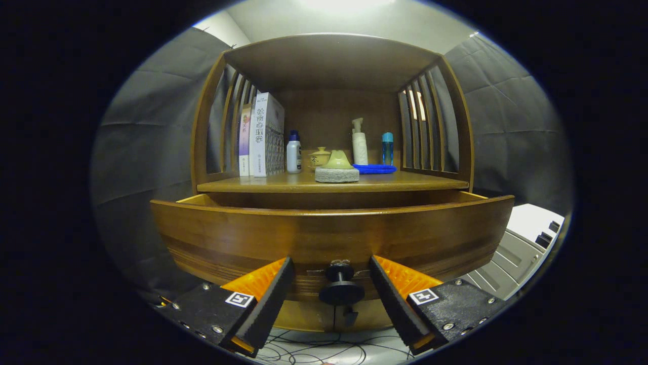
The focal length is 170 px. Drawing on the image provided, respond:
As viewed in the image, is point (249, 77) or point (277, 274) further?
point (249, 77)

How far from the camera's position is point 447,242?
14.1cm

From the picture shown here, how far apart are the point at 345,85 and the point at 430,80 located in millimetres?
315

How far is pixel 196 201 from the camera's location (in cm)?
22.2

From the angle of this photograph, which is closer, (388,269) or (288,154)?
(388,269)

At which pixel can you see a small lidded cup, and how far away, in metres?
(320,156), 0.450 metres

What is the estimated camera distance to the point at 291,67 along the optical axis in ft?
1.132

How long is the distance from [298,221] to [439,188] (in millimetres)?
249

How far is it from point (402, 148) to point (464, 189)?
358 mm

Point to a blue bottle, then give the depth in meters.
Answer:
[387, 148], 0.481 meters

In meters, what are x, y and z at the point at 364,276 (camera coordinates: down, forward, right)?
(0.102, 0.145, 0.037)

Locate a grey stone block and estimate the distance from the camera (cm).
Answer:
(337,174), 25.4 cm

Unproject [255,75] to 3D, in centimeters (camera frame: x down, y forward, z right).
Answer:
(-40.8, 36.0, -22.8)

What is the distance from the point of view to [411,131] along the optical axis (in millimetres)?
468

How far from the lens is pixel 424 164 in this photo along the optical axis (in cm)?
42.8

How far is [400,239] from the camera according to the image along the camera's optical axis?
0.140 m

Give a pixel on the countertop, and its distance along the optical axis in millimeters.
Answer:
[405, 181], 269 millimeters

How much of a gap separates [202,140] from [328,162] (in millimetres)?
252

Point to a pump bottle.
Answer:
(359, 142)

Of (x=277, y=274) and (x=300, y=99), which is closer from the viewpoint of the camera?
(x=277, y=274)

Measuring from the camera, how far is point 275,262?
131 mm

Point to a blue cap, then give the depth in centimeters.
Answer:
(293,136), 43.4 centimeters

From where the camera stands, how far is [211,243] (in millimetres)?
143
